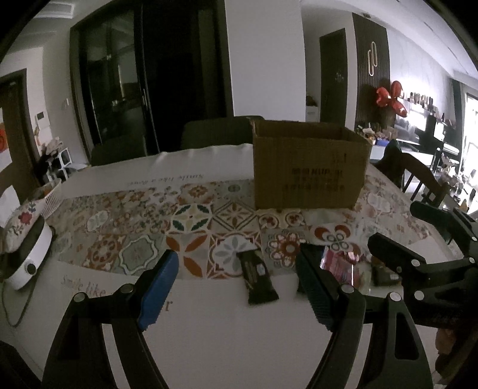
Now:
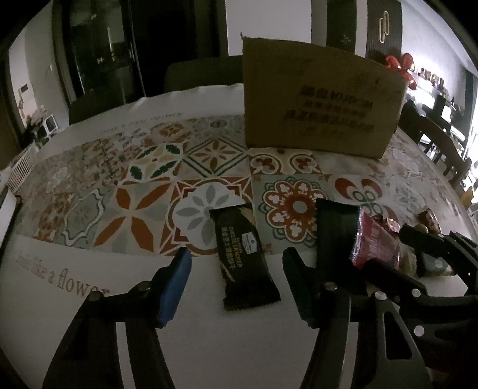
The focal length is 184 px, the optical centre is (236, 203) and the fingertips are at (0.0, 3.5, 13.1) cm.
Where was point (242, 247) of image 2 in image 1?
[257, 272]
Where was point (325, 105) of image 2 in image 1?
[308, 178]
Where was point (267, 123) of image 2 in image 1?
[269, 194]
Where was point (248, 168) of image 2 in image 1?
[257, 224]
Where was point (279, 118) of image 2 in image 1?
[277, 190]
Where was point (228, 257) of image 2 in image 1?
[249, 278]
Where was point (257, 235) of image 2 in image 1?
[265, 265]
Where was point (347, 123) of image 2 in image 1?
[324, 188]
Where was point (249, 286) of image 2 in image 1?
[261, 292]
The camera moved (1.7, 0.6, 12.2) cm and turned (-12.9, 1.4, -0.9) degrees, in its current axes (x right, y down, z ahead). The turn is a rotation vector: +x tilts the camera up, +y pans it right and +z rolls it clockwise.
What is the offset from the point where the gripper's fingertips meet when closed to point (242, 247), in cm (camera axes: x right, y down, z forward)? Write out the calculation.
In image 1: (257, 272)
Lens distortion: too large to triangulate
Estimated depth ≈ 14.0 cm
Right of the camera = (x - centre x) * depth / focal length = (242 - 236) * 14.0 / 184 = 0.5 cm
Down from the camera = (y - centre y) * depth / focal length = (247 - 203) * 14.0 / 184 = 3.3 cm
From the fingertips = (right, down, depth) - fingertips = (0.5, 3.3, 14.0) - (0.0, 3.5, 13.1) = (0.5, -0.2, 0.9) cm
Between the fingers? maybe
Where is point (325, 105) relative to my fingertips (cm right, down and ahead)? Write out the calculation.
In image 1: (308, 178)
Lens distortion: too large to triangulate
Estimated depth ≈ 18.3 cm
Right of the camera ≈ 10.8 cm
Down from the camera ≈ -12.0 cm
From the fingertips = (right, down, depth) - fingertips = (10.8, -12.0, 18.3) - (0.0, 3.5, 13.1) = (10.8, -15.5, 5.2) cm
Between the fingers? no
